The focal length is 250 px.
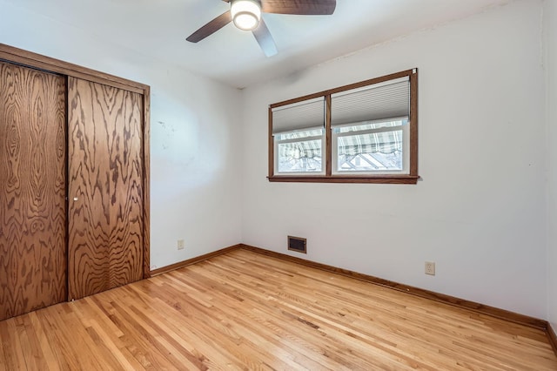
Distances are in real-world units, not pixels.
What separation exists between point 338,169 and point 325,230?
757mm

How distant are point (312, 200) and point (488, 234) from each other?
1722 mm

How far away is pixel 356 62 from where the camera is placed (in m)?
2.72

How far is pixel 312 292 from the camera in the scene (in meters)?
2.44

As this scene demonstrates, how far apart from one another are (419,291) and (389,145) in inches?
57.9

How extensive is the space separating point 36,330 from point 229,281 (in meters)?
1.52

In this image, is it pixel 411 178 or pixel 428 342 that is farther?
pixel 411 178

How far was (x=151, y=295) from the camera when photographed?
2363mm

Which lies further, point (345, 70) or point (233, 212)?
point (233, 212)

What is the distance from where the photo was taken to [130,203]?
8.71ft

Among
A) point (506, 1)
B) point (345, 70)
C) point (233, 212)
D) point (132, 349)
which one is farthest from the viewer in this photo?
point (233, 212)

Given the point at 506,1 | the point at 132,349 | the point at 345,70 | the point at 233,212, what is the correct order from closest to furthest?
the point at 132,349 → the point at 506,1 → the point at 345,70 → the point at 233,212

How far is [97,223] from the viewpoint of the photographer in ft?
7.93

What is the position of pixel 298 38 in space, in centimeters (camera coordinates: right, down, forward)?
(20, -146, 243)

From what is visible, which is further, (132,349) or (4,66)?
(4,66)

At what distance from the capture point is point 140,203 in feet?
8.96

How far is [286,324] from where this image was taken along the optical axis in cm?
191

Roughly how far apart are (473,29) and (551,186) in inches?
55.4

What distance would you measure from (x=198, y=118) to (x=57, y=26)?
152cm

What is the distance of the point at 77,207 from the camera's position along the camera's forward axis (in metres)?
2.29

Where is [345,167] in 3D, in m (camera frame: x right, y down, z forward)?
(0.79, -0.21, 2.89)

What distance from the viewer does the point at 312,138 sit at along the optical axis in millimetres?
3182

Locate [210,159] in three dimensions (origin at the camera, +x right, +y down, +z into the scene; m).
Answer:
(-0.97, -0.36, 3.47)
